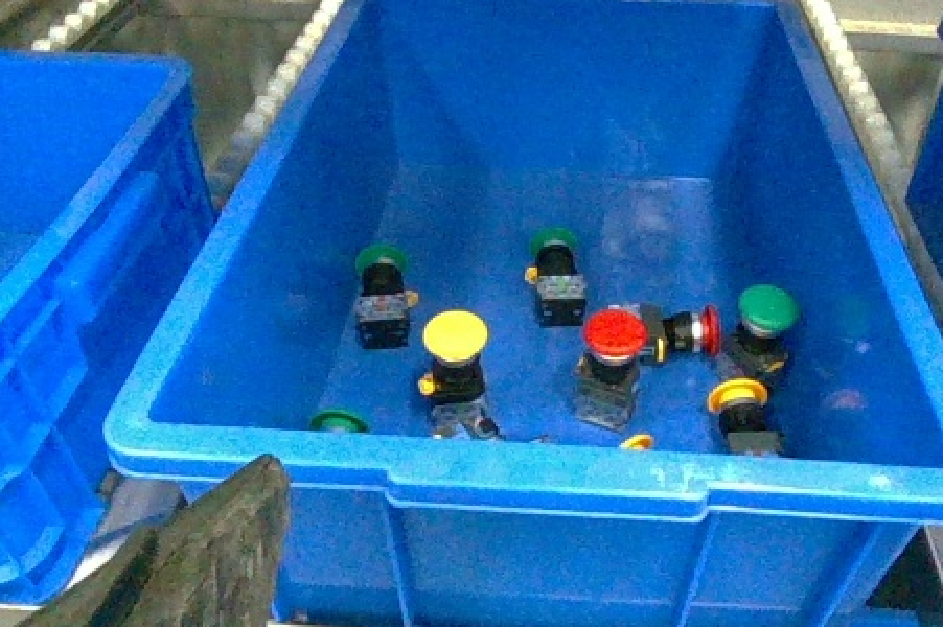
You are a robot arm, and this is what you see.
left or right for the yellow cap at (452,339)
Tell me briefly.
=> The yellow cap at (452,339)? left.
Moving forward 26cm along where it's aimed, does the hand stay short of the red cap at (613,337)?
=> yes
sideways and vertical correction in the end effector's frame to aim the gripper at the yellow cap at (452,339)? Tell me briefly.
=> It's 6.9cm to the left and 20.4cm down.
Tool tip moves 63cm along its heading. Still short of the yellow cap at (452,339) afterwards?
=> no
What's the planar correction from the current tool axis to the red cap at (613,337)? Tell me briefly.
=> Shift 3.0cm to the right and 20.2cm down.
